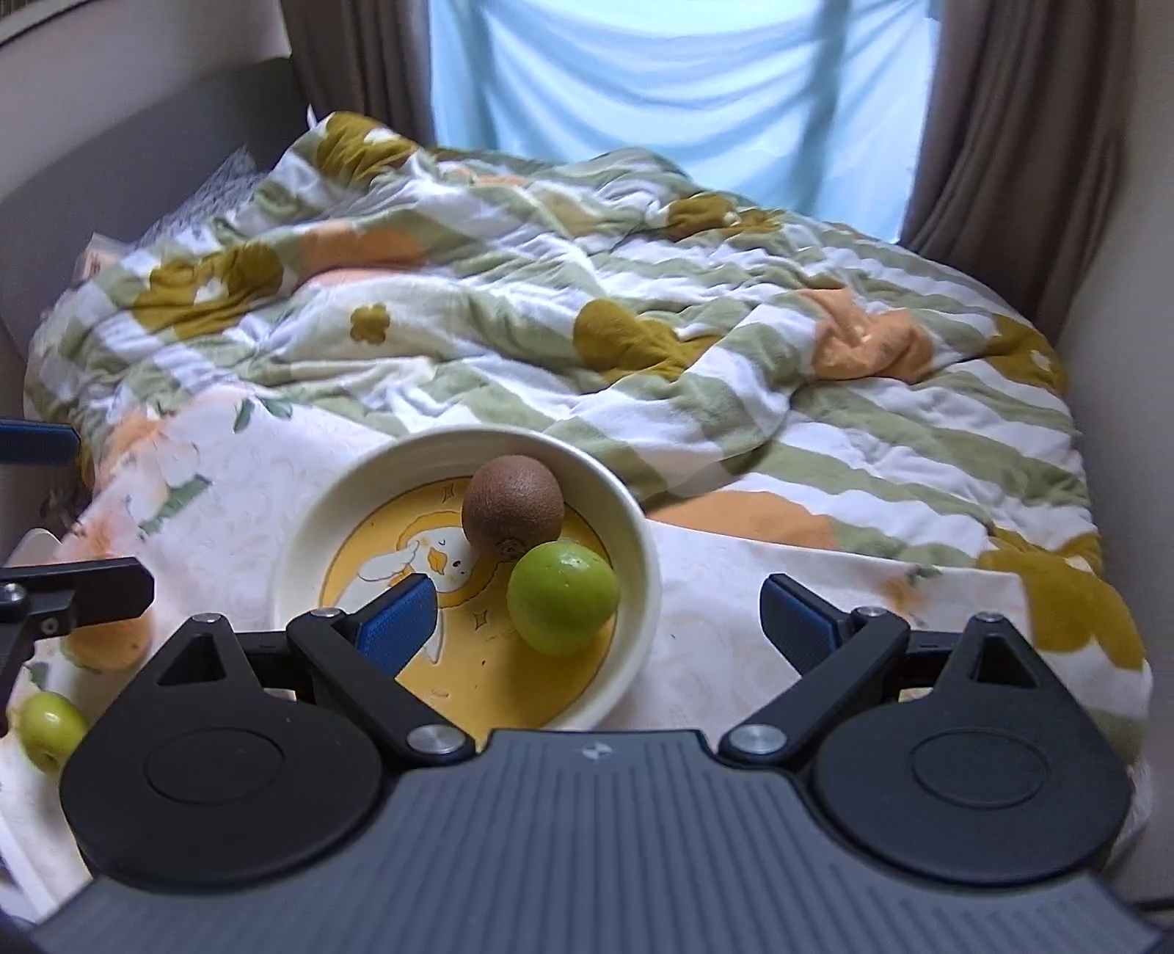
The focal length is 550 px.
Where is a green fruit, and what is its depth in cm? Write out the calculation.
Location: (564, 591)
Edge pixels: (518, 562), (598, 628)
Span in the image = sqrt((598 - 518)**2 + (628 - 562)**2) = 104 px
Real span ~ 4.5 cm
Distance = focal length * real span / span in the image = 550 * 4.5 / 104 = 23.8 cm
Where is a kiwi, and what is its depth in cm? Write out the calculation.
Location: (511, 511)
Edge pixels: (463, 530), (557, 482)
Span in the image = sqrt((557 - 463)**2 + (530 - 482)**2) = 106 px
Real span ~ 5.3 cm
Distance = focal length * real span / span in the image = 550 * 5.3 / 106 = 27.5 cm
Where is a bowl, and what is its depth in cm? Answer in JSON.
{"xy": [438, 455], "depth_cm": 31.2}
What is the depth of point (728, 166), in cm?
120.6
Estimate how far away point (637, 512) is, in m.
0.269
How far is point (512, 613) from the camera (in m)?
0.236
